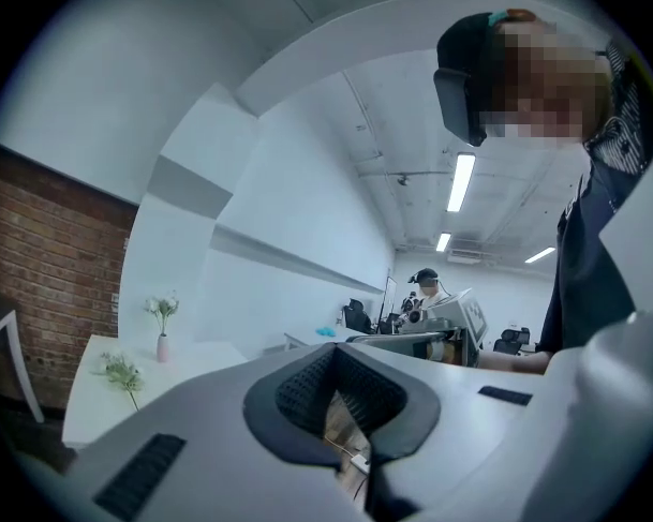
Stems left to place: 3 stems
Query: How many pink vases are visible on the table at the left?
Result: One
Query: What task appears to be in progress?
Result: Apparently arranging flowers in a vase
Query: Estimate depth: the white table seen at (204, 360). In centimetres, please.
Result: About 63.2 centimeters.
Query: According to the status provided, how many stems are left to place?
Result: 3 stems
Query: Need depth of the spot at (226, 325) from the camera. In centimetres, please.
Result: About 110.6 centimeters.
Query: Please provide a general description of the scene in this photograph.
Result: The photograph shows a bright indoor room with white walls, a section of red brick on the left, and illuminated ceiling lights. A white table on the left holds a pink vase and some greenery, while a person wearing dark clothing and a cap stands on the right. Pale equipment with dark pads fills the foreground, and another person in a dark cap is visible near machinery in the background.
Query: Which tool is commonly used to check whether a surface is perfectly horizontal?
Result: A spirit level
Query: Guess how far the spot at (218, 219) is from the lens. In centimetres, please.
Result: About 86.4 centimeters.
